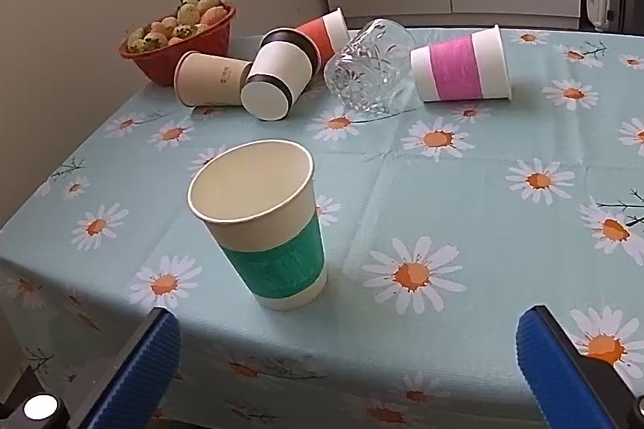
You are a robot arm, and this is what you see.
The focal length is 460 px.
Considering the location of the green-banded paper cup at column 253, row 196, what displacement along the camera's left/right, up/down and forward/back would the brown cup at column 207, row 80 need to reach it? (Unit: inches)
4.0 inches right / 5.1 inches down / 8.5 inches back.

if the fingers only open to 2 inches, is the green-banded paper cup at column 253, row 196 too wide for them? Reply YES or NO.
YES.

